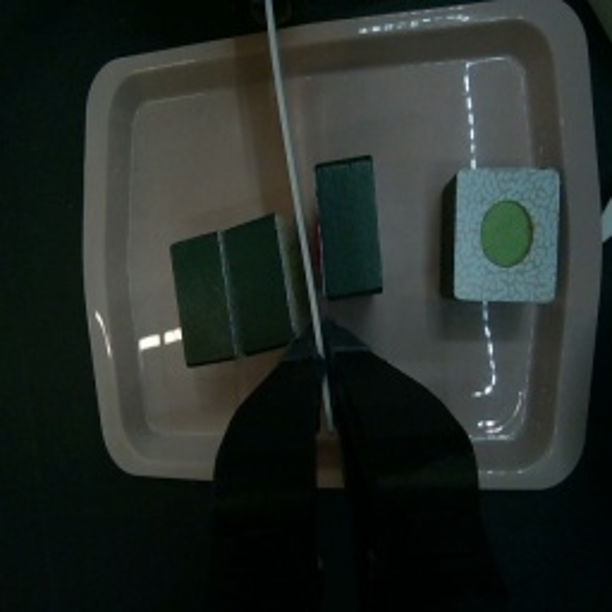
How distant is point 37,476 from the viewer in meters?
0.197

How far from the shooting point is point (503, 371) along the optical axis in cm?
15.7

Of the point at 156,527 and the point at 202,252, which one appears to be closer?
the point at 202,252

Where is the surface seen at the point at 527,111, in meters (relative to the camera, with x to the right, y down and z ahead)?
(0.092, -0.061, 0.154)

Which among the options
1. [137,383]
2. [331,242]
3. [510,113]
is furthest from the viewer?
[137,383]

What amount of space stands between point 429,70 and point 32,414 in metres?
0.234

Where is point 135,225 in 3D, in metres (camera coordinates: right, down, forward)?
(-0.084, -0.030, 0.185)

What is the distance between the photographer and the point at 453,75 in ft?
0.521

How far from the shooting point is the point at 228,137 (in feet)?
0.578

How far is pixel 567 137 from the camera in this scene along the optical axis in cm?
14.3

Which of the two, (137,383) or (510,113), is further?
(137,383)

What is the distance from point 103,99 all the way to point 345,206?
0.425 feet

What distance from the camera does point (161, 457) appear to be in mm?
179

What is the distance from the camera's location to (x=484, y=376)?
0.159 meters

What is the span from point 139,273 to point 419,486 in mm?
158

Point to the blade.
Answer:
(290, 161)

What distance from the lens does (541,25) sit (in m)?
0.144

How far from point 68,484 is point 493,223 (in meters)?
0.222
